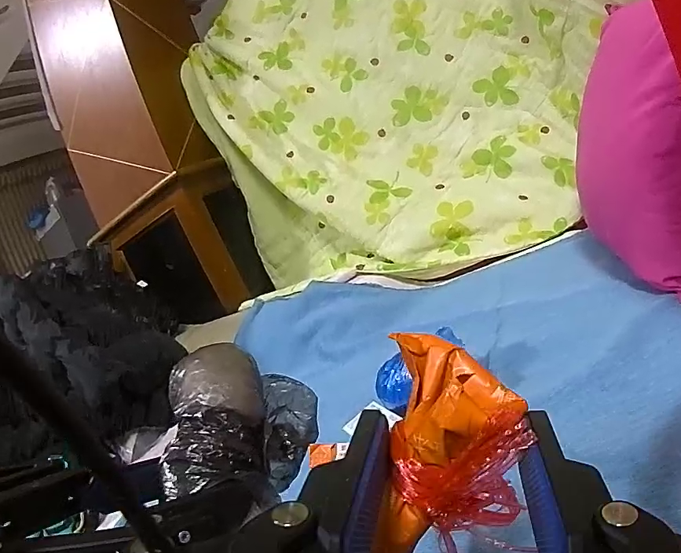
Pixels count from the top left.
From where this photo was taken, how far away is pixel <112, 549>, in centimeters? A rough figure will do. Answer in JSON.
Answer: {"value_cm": 12}
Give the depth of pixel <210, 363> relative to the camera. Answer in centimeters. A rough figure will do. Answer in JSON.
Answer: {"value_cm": 22}
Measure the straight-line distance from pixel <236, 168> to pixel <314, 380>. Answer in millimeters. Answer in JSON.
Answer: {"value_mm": 770}
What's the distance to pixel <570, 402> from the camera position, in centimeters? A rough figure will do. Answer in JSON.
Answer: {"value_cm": 36}
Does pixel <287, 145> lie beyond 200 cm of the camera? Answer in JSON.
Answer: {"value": false}
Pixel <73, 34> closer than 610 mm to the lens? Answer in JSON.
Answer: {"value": false}
